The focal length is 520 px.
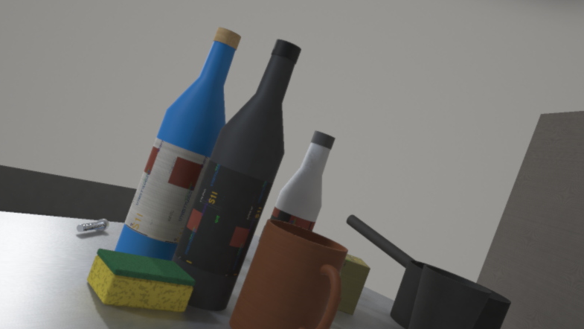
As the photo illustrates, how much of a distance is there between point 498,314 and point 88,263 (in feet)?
1.916

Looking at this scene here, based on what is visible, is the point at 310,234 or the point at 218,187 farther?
the point at 310,234

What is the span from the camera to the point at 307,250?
502 mm

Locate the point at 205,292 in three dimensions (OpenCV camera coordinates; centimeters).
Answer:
(-9.1, 13.5, 55.0)

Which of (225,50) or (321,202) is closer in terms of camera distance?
(225,50)

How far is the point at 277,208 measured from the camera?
2.285 ft

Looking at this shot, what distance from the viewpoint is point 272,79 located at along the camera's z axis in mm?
570

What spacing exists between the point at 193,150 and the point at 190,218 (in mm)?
85

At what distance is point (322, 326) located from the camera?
1.571 feet

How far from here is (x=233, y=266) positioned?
1.845 feet

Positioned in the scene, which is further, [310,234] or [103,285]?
[310,234]

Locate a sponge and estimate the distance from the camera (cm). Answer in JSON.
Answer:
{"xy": [140, 281], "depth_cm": 48.3}

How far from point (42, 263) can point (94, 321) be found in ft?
0.404

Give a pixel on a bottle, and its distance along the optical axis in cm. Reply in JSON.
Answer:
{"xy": [236, 187], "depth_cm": 54.8}

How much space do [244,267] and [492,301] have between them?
377 mm

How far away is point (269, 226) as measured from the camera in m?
0.527

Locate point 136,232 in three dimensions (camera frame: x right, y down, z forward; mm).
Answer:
(-181, 79, 606)

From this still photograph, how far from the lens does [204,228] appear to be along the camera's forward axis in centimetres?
55.0

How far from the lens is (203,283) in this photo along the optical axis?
0.549 meters
